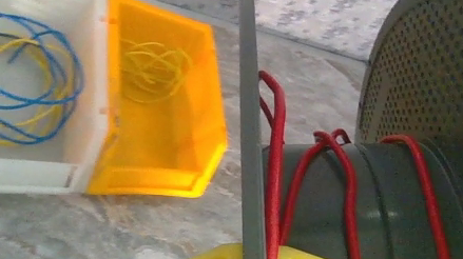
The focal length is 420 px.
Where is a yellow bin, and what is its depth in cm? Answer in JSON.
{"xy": [164, 147], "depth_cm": 45.0}
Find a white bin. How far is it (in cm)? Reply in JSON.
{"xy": [58, 165], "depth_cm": 32.9}
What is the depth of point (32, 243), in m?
0.337
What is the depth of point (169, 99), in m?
0.473
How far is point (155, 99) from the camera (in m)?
0.460
